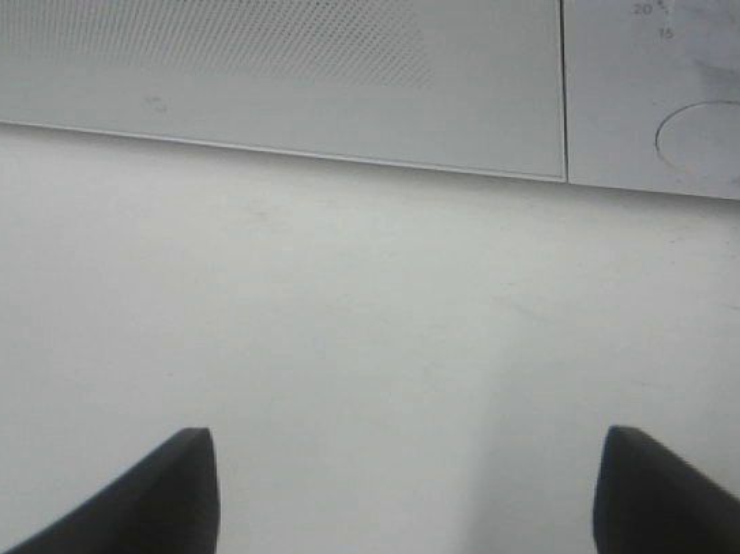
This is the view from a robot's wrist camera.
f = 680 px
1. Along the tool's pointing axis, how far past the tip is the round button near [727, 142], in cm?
11.3 centimetres from the fingertips.
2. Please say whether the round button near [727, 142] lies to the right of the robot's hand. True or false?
true
